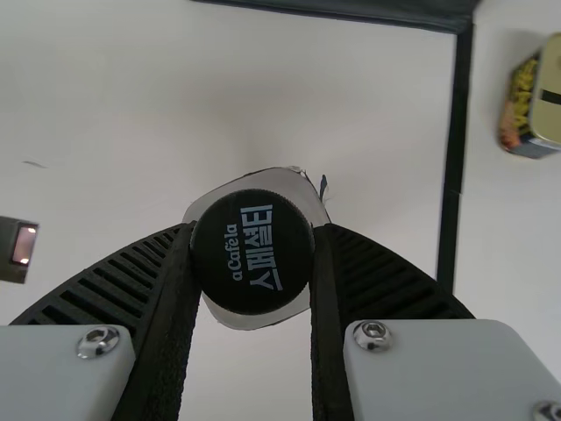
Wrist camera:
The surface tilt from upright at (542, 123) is 88°.
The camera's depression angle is 83°.
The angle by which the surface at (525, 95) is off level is 88°.
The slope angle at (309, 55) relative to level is 0°.
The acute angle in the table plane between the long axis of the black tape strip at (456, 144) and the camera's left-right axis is 81°.
